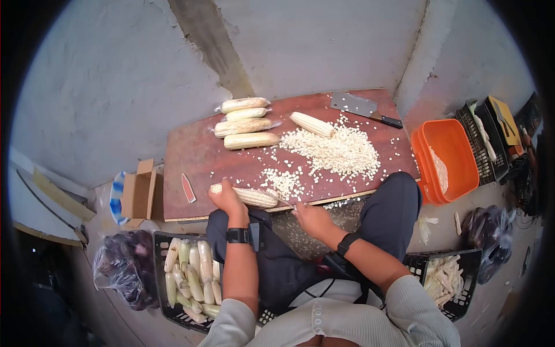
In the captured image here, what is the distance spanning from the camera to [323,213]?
441mm

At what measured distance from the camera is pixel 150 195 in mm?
731

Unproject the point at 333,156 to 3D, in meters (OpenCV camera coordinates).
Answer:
(0.173, -0.055, 0.527)

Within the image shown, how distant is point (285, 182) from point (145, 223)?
97.0 cm

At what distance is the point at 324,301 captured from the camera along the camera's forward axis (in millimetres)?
275

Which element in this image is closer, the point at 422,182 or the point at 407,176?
the point at 407,176

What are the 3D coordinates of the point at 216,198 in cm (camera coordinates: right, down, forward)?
(-15.4, 6.0, 43.0)

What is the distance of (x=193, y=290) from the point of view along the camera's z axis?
0.601 m

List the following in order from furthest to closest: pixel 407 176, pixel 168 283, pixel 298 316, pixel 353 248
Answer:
pixel 168 283, pixel 407 176, pixel 353 248, pixel 298 316

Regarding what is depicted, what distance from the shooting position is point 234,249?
0.371 m

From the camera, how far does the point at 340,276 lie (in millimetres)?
375

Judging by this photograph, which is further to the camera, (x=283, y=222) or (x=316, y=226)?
(x=283, y=222)

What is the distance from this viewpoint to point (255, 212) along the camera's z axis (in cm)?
51.4

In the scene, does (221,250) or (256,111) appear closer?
(221,250)

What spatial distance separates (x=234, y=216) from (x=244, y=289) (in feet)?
0.576

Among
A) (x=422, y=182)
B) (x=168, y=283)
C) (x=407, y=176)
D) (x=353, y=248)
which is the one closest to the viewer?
(x=353, y=248)

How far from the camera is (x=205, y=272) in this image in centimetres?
64.7

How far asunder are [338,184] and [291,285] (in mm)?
330

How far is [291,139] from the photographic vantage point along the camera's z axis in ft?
1.894

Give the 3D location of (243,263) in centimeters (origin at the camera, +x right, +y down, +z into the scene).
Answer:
(-7.7, 19.9, 35.8)

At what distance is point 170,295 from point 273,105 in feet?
3.146

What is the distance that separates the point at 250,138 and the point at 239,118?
10.4 cm

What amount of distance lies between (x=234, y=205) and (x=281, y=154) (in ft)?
0.802
